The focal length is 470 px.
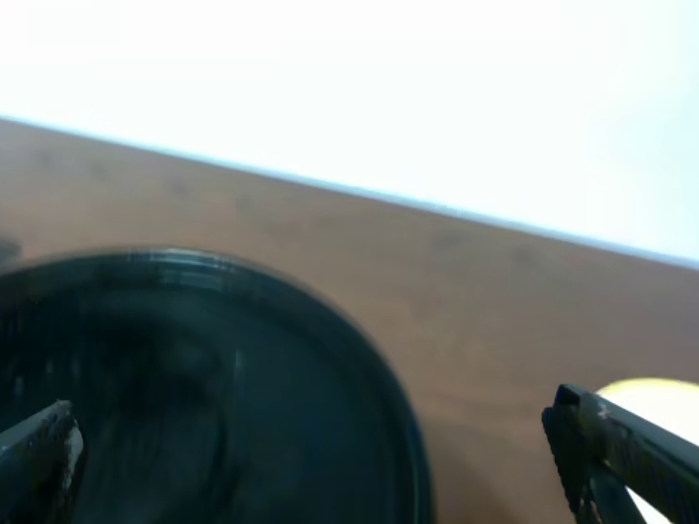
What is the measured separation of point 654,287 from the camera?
52.2 cm

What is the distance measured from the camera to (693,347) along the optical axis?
439 mm

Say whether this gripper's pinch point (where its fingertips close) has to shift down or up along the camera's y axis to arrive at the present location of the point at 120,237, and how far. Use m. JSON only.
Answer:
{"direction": "up", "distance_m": 0.058}

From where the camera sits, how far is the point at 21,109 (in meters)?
0.66

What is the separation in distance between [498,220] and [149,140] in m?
0.48

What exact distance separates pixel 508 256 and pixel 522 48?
0.22 m

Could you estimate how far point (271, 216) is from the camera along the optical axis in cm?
52.5

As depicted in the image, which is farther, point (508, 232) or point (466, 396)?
point (508, 232)

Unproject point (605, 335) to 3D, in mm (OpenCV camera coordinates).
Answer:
(221, 64, 432)

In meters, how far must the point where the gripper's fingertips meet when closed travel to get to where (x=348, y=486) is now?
0.19

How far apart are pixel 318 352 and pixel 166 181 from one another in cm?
33.9

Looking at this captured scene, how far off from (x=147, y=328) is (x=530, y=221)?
45.8 centimetres

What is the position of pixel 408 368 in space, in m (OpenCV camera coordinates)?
(0.043, 0.079, 0.355)

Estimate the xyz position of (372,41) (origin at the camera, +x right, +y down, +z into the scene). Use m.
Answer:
(0.024, -0.247, 0.531)

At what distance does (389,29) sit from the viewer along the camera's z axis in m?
0.52

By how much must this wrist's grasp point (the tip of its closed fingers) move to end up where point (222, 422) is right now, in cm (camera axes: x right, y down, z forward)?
(-6.8, 6.4, 18.7)

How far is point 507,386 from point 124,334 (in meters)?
0.28

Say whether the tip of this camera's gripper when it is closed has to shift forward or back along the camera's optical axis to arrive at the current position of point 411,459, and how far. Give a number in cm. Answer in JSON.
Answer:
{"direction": "forward", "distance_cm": 17.7}

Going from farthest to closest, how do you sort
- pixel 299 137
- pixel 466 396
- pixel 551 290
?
pixel 299 137
pixel 551 290
pixel 466 396

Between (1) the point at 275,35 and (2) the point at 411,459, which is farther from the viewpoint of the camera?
(1) the point at 275,35

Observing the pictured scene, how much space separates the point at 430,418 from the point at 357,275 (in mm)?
166

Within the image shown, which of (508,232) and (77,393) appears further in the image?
(508,232)

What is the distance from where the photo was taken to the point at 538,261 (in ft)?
1.75

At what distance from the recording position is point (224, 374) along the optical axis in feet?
1.03

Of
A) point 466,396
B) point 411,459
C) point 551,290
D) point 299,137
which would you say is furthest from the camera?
point 299,137

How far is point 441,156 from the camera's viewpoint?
576mm

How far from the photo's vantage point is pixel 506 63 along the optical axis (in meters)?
0.52
